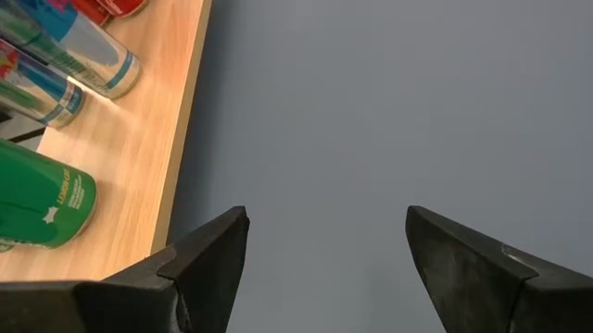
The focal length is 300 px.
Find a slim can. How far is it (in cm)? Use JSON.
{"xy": [38, 92], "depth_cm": 28.1}
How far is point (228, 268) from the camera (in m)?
0.085
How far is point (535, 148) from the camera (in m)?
0.180
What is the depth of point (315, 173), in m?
0.231
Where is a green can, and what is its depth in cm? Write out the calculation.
Pixel: (48, 191)
Endpoints: (48, 158), (48, 247)
Size in pixels = 247 - 158 = 89 px
Physical size ≈ 6.7 cm
Distance = focal length · physical size / size in pixels = 300 · 6.7 / 89 = 22.6 cm
